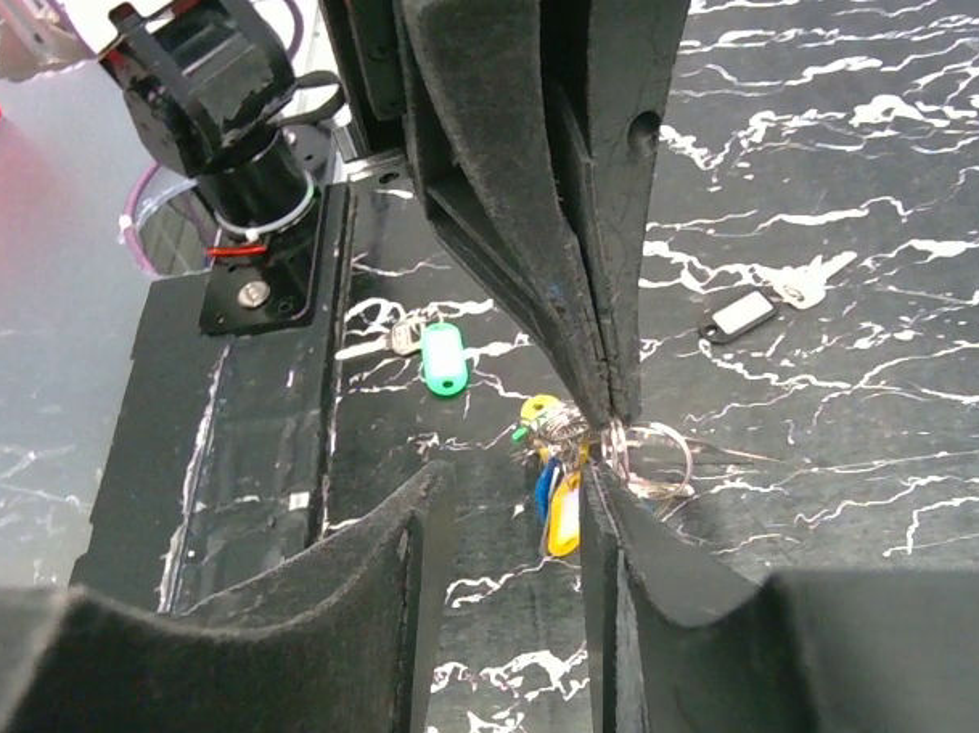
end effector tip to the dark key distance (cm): 26.0
